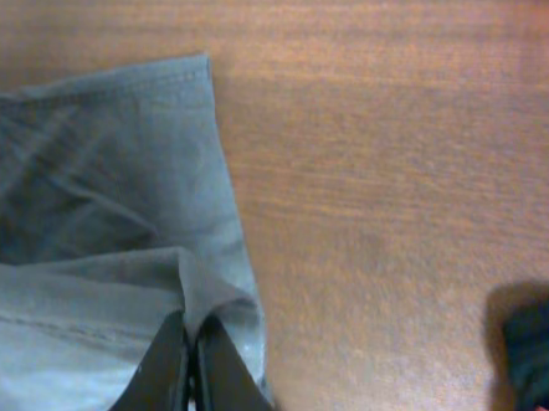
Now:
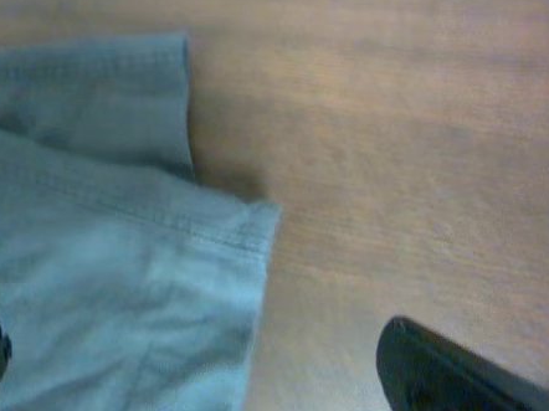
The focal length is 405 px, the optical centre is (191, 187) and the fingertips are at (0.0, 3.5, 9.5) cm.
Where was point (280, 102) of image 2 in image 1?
[288, 81]
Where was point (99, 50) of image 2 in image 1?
[139, 74]
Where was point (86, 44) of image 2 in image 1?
[127, 70]
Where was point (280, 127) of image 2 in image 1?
[289, 100]
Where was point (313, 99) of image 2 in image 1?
[314, 77]
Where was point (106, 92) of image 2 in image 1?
[149, 107]
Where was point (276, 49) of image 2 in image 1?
[282, 41]
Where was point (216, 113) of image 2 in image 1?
[239, 95]
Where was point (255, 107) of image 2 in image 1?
[269, 87]
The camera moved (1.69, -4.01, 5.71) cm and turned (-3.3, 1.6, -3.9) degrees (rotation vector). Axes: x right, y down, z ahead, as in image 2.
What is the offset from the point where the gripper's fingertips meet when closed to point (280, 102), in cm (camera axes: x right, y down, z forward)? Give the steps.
Match in image 1: (288, 81)
Lens distortion: small
Corrected for the turn = (288, 81) rotated by (3.3, -1.6, 3.9) degrees = (285, 63)
Disparity in y = 63 − 102 = -39 px
Pixels from centre = 63 − 187 = -124 px
Depth = (focal length × move down − pixels from centre × move ahead) ÷ disparity = (405 × (-4.01) − (-124) × 5.71) ÷ (-39) = (-1624.05 − (-708.04)) ÷ (-39) = -916.01 ÷ (-39) = 23.5 cm
Right of the camera = (x − centre x) × depth ÷ focal length = (280 − 191) × 23.5 ÷ 405 = 5.2 cm
Down from the camera = (y − centre y) × depth ÷ focal length = (102 − 187) × 23.5 ÷ 405 = -4.9 cm
From the fingertips = (right, down, depth) − fingertips = (5.2, -4.9, 23.5) − (0.0, 3.5, 9.5) = (5.2, -8.4, 14.0) cm
Would the fingertips close on that exact spot? no
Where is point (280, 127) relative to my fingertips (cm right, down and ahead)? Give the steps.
Match in image 1: (289, 100)
Lens distortion: small
Corrected for the turn = (289, 100) rotated by (3.3, -1.6, 3.9) degrees = (285, 83)
Disparity in y = 83 − 127 = -44 px
Pixels from centre = 83 − 187 = -104 px
Depth = (focal length × move down − pixels from centre × move ahead) ÷ disparity = (405 × (-4.01) − (-104) × 5.71) ÷ (-44) = (-1624.05 − (-593.84)) ÷ (-44) = -1030.21 ÷ (-44) = 23.4 cm
Right of the camera = (x − centre x) × depth ÷ focal length = (280 − 191) × 23.4 ÷ 405 = 5.1 cm
Down from the camera = (y − centre y) × depth ÷ focal length = (127 − 187) × 23.4 ÷ 405 = -3.5 cm
From the fingertips = (right, down, depth) − fingertips = (5.1, -3.5, 23.4) − (0.0, 3.5, 9.5) = (5.1, -7.0, 13.9) cm
Would the fingertips close on that exact spot? no
